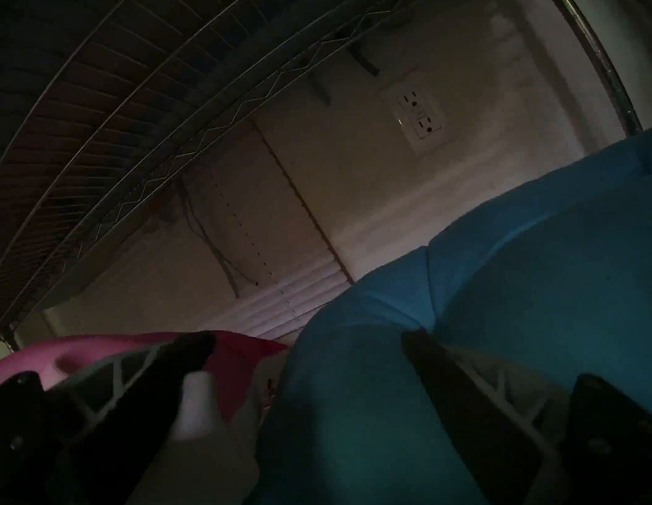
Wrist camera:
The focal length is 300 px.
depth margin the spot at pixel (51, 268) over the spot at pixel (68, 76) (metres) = 0.278
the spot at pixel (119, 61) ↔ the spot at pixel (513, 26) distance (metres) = 0.511
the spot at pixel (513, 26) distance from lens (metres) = 0.386
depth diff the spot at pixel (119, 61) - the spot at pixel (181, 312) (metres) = -0.371
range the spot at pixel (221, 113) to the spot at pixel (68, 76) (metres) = 0.218
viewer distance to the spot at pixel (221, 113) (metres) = 0.384
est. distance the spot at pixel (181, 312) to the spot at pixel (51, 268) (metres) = 0.252
